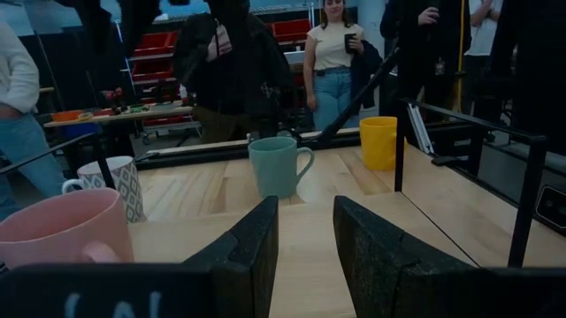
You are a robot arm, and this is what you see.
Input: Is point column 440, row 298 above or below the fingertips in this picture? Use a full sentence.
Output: In the picture, point column 440, row 298 is below the fingertips.
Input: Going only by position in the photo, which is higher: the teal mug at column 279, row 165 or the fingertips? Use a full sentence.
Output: In the photo, the teal mug at column 279, row 165 appears higher than the fingertips.
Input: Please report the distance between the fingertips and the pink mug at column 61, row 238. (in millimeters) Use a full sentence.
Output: The pink mug at column 61, row 238 sits 208 mm from the gripper's fingertips.
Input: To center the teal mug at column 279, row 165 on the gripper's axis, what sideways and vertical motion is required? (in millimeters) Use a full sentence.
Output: It's 23 mm to the left and 127 mm down in the gripper's frame.
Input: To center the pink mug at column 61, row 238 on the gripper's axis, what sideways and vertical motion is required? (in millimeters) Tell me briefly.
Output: Go 178 mm to the left and 71 mm down.
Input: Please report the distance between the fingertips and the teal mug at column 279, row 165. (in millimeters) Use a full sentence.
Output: The teal mug at column 279, row 165 sits 405 mm from the gripper's fingertips.
